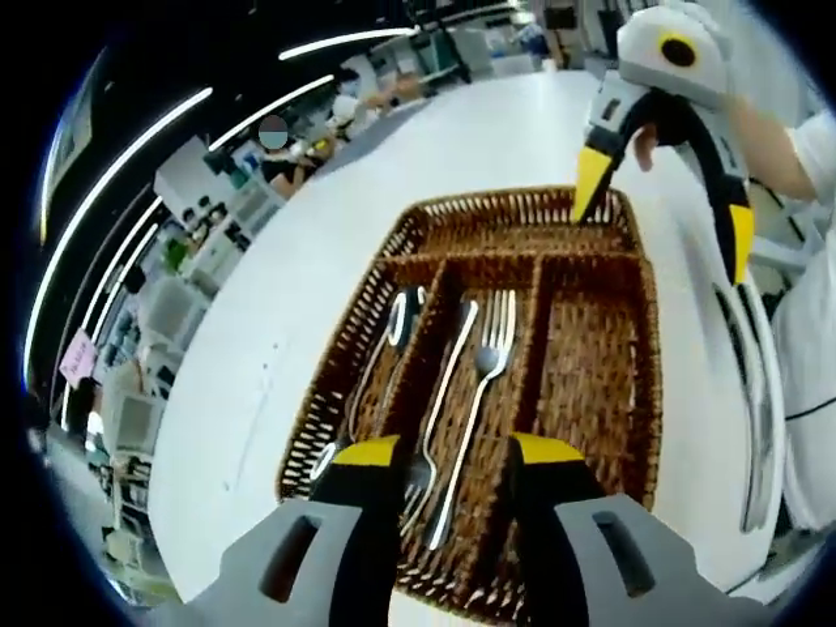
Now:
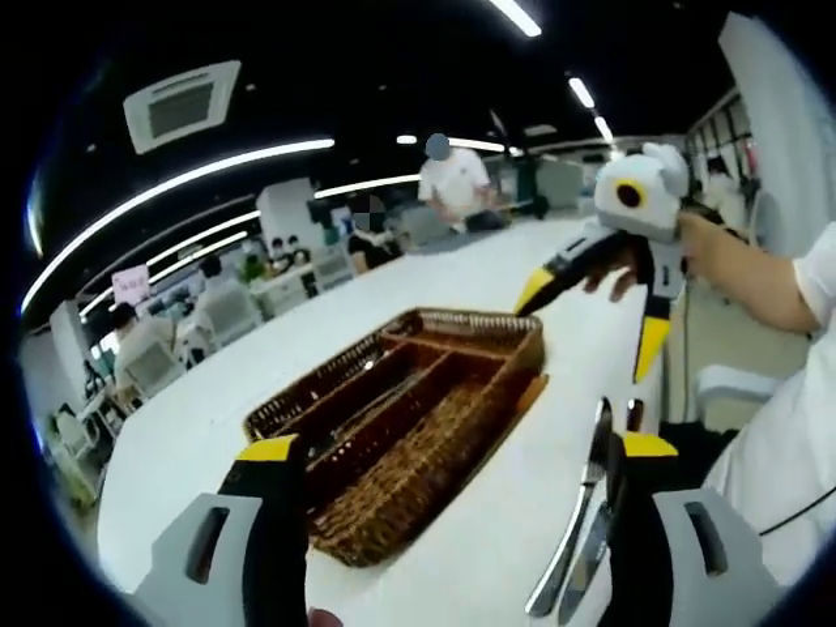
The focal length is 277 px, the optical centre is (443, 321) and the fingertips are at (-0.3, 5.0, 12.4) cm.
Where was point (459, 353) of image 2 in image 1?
[552, 257]
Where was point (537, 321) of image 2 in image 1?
[619, 196]
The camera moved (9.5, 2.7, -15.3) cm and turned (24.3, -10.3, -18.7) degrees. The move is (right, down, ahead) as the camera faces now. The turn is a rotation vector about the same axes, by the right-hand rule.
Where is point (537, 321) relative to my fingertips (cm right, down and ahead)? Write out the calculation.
In image 1: (619, 196)
Lens distortion: too large to triangulate
Depth ~ 33.5 cm
Right of the camera ~ 11.8 cm
Down from the camera ~ 0.0 cm
From the fingertips = (right, down, depth) - fingertips = (11.8, 0.0, 33.5) - (-0.3, 5.0, 12.4) = (12.1, -5.0, 21.1) cm
If I closed now, would that point be between the fingertips? no
